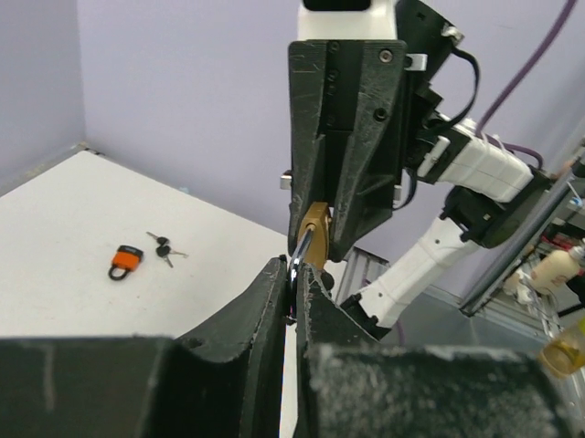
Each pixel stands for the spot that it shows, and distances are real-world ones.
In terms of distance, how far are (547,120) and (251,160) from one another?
2.003ft

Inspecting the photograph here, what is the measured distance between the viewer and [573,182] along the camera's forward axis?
2.112 feet

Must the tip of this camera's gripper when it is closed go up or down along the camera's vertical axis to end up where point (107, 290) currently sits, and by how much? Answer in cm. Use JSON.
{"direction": "down", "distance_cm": 10.8}

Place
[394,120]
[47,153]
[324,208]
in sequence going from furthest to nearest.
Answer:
[47,153] → [394,120] → [324,208]

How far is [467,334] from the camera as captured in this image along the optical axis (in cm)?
85.6

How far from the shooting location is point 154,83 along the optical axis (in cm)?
88.6

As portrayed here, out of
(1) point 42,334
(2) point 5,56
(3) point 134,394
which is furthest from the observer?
(2) point 5,56

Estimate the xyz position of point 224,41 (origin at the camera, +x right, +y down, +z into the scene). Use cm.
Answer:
(-13.4, -35.1, 78.9)

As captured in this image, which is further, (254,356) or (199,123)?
(199,123)

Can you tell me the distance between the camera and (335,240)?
7.12 inches

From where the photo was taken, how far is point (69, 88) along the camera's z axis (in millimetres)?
913

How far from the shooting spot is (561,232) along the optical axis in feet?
3.44

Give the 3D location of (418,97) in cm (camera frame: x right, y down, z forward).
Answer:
(9.9, -9.6, 30.8)

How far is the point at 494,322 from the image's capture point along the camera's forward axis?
2.968ft

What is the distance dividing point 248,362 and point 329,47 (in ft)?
0.66

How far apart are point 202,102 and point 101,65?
250 mm

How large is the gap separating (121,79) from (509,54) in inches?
31.69

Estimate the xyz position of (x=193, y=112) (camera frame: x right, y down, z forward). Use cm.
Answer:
(-22.1, -23.8, 89.5)

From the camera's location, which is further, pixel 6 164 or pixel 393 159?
pixel 6 164

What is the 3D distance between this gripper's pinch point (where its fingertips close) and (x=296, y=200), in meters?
0.06

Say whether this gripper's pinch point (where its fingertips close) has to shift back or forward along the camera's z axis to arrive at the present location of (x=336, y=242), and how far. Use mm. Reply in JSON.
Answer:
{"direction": "forward", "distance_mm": 32}

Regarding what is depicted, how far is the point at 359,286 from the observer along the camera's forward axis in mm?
874

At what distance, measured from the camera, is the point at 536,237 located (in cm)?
73.9

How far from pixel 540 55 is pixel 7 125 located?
1016 mm

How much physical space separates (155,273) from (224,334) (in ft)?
2.39

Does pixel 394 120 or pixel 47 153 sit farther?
pixel 47 153

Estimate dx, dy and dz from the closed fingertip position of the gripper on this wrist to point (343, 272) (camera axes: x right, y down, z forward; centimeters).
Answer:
(11.6, 10.2, 74.4)
